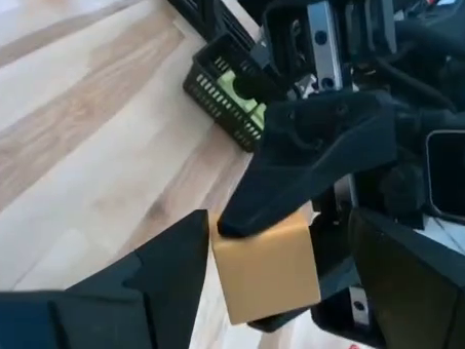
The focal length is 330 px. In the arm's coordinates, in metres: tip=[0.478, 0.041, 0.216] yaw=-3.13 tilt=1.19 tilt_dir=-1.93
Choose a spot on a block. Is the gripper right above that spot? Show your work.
Block: pixel (265, 262)
Spot straight below the gripper: (281, 223)
Error right in the picture ≈ -0.002 m
Error up in the picture ≈ -0.013 m
Picture right, in the arm's axes = (cos(yaw), sin(yaw)) = (cos(-3.13), sin(-3.13)) = (-1.000, -0.012)
Picture up, in the arm's axes = (-sin(yaw), cos(yaw)) = (0.012, -1.000)
Move = error right × picture right + error up × picture up = -0.002 × (-1.000, -0.012) + (-0.013) × (0.012, -1.000) = (0.002, 0.013) m
New position = tip + move = (0.478, 0.041) + (0.002, 0.013) = (0.480, 0.054) m
Distance to move = √(0.002² + 0.013²) = 0.013 m
Lined up (within 0.02 m)? 0.013 < 0.02, so yes
